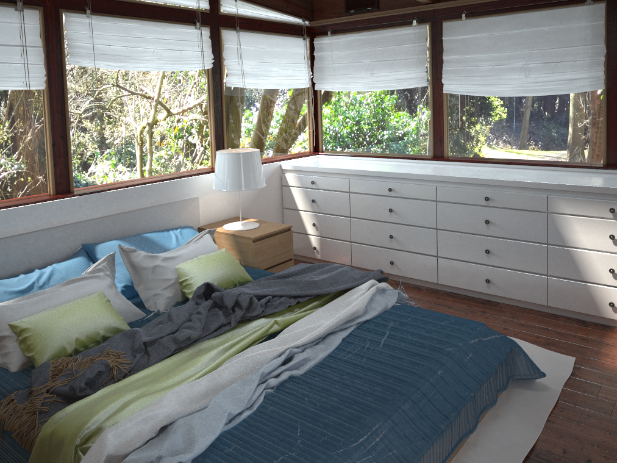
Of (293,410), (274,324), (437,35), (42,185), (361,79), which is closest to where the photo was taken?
(293,410)

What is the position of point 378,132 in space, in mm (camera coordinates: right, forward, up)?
(665, 4979, 931)

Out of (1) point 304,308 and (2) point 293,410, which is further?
(1) point 304,308

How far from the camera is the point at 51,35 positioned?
3.21 metres

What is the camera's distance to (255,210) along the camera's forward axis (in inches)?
185

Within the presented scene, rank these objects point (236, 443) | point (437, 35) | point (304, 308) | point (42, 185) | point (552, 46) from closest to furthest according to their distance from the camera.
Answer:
point (236, 443) < point (304, 308) < point (42, 185) < point (552, 46) < point (437, 35)

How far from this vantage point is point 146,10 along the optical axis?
3.69m

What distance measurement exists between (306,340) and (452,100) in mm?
2773

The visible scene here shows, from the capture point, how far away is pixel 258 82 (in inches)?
183

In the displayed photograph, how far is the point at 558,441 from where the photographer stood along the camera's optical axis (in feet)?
8.04

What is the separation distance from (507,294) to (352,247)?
1293mm

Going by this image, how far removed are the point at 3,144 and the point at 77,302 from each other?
1136 mm

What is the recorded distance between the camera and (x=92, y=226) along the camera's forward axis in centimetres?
349

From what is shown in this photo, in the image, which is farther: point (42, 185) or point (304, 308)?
point (42, 185)

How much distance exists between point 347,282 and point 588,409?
130cm

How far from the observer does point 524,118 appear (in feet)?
13.5

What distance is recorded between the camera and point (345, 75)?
4947 millimetres

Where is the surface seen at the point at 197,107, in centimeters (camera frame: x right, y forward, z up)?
(-90, 421, 100)

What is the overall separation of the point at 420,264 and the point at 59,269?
8.28 feet

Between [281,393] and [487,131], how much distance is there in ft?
9.74

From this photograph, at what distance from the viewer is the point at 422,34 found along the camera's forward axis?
440 cm

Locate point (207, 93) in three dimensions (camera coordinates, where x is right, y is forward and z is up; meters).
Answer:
(-0.83, 4.26, 1.13)

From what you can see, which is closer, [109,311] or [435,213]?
[109,311]
